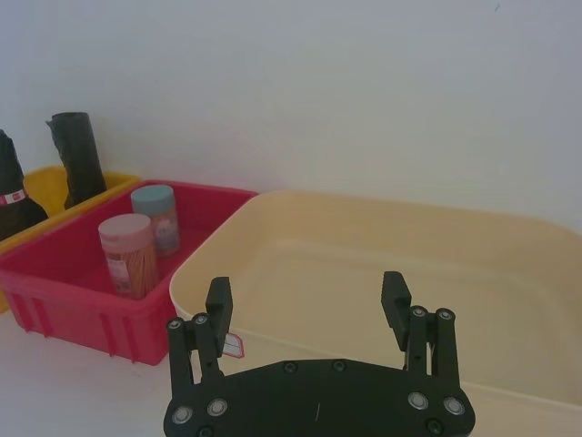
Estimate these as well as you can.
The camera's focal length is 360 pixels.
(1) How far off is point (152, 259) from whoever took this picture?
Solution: 14.5 inches
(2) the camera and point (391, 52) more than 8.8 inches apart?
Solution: yep
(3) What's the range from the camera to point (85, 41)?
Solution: 17.9 inches
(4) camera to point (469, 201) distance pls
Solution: 15.8 inches
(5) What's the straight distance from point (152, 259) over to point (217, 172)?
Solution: 6.4 inches
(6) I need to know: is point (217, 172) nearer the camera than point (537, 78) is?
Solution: nope
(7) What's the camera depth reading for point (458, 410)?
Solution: 3.9 inches
